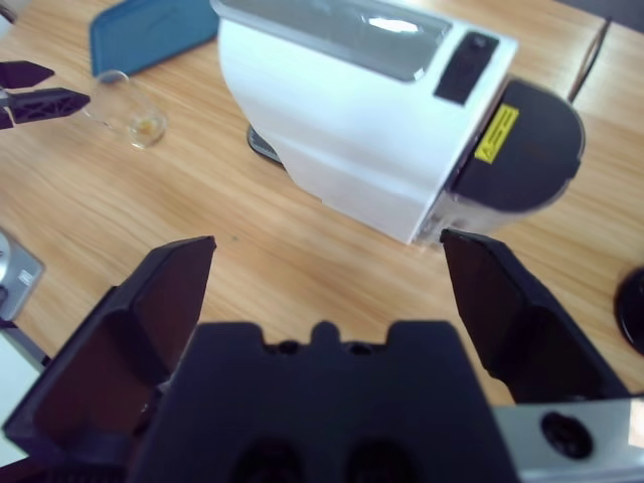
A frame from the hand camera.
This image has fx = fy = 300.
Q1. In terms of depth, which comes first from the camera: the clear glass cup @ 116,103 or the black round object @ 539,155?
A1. black round object

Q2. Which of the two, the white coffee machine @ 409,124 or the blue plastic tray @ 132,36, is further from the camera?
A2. blue plastic tray

